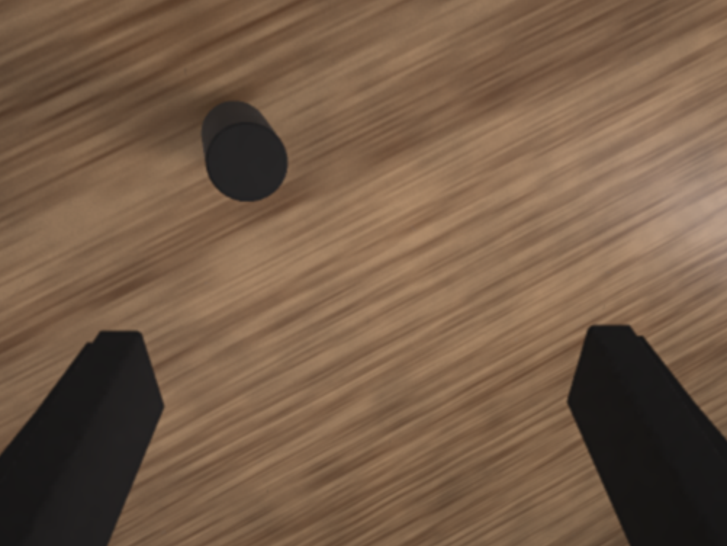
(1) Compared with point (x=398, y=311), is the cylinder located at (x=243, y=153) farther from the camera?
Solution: No.
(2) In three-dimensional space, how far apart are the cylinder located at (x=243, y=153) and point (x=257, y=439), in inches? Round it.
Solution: Best guess: 7in.
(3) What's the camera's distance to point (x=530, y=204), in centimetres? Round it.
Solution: Approximately 29cm.
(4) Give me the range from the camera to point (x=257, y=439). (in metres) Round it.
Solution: Approximately 0.30m.
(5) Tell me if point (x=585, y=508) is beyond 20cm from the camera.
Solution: Yes.
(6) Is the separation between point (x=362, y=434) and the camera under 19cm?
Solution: No.
